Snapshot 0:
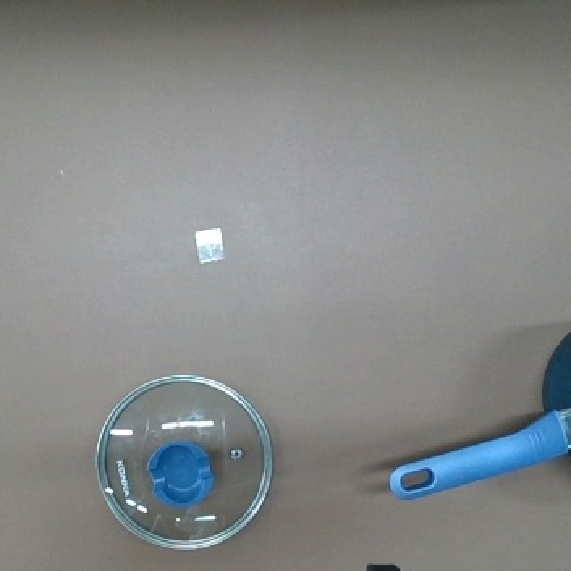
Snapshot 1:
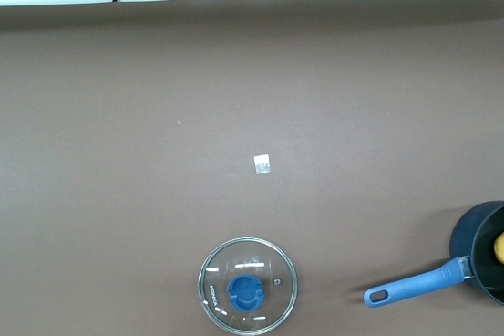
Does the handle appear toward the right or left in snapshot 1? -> right
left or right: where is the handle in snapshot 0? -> right
